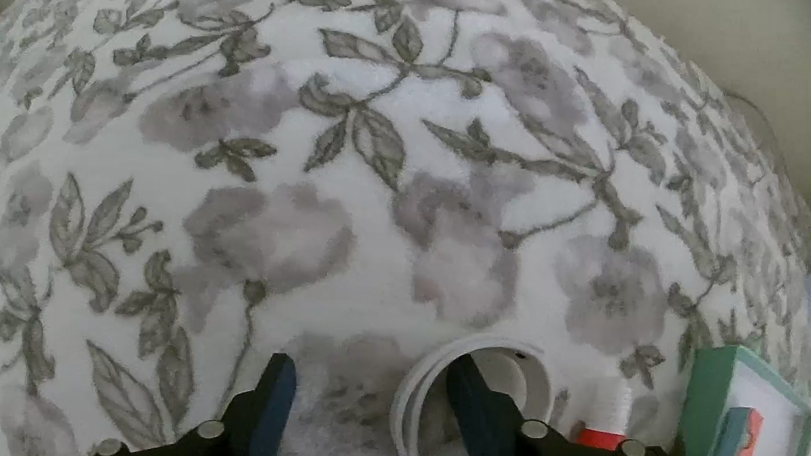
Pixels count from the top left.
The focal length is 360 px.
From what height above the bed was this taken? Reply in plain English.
The camera is 13.0 cm above the bed.
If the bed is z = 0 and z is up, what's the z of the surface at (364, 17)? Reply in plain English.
The surface at (364, 17) is 0.0 cm above the bed.
